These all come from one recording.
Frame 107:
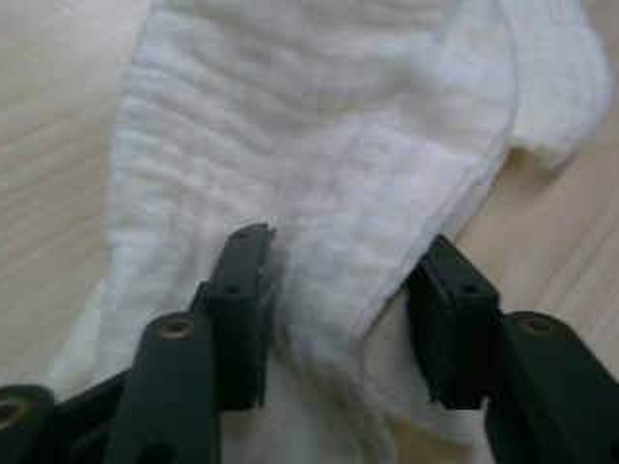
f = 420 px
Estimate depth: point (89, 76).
14.3 cm
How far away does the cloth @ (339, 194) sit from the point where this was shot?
10.8 cm
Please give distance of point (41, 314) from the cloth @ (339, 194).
8.4 cm
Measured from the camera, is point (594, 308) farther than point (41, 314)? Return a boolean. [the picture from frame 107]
True
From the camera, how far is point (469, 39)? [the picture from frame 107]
13.7 cm
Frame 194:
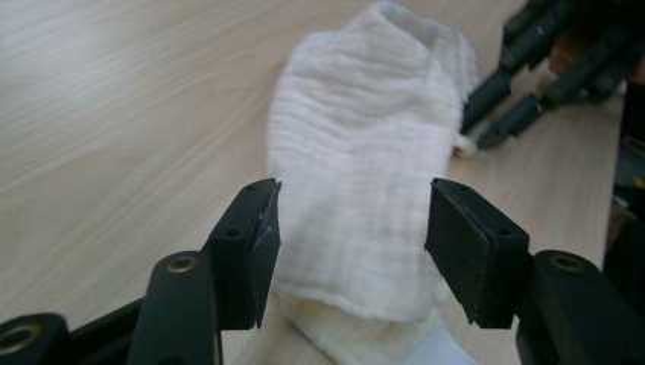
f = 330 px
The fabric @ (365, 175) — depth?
18.5 cm
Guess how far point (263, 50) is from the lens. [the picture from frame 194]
24.1 cm
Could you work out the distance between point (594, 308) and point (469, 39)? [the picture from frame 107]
9.3 cm
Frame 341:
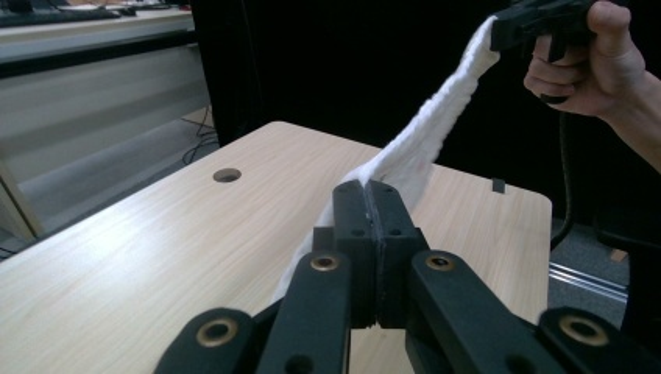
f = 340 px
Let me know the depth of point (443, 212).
53.3 cm
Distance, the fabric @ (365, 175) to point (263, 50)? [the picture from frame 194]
12.8 cm
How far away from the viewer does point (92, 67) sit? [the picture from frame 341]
139.2 cm
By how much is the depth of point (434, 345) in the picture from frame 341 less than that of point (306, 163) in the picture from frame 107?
5.1 cm
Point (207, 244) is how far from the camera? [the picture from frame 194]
7.1 cm
